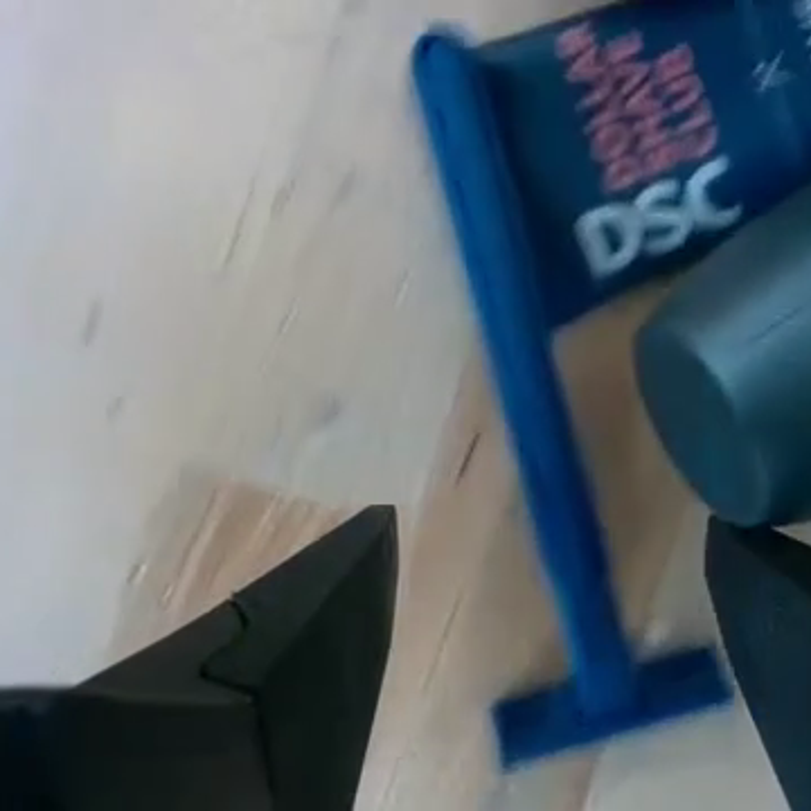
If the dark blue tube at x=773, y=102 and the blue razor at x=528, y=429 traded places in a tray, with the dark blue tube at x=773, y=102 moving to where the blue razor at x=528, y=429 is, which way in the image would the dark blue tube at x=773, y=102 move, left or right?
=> Left
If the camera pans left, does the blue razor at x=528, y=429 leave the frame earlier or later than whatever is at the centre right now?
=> Earlier
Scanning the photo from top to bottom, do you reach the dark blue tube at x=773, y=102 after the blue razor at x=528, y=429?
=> No
